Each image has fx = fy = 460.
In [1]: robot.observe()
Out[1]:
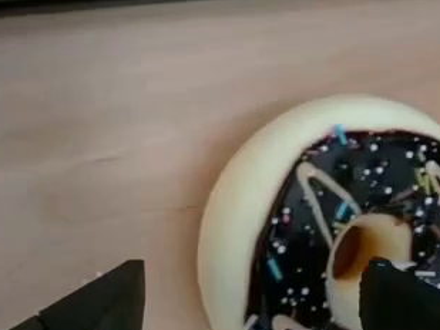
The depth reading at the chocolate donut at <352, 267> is 0.13 metres.
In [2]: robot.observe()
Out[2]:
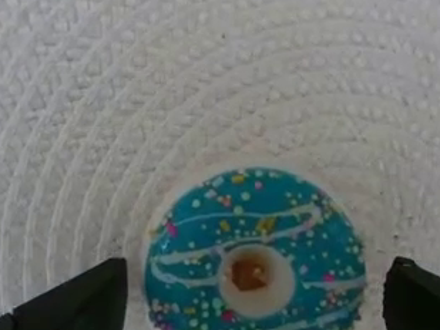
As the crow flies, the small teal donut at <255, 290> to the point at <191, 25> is 0.06 metres.
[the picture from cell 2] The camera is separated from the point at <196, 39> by 0.11 metres.
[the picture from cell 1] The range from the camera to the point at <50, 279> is 0.11 metres.
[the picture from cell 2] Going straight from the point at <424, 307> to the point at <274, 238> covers 0.03 metres.
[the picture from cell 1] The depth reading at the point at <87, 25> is 0.11 metres.
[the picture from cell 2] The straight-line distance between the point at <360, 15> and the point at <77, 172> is 0.07 metres.
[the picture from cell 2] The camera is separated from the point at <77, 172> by 0.10 metres.
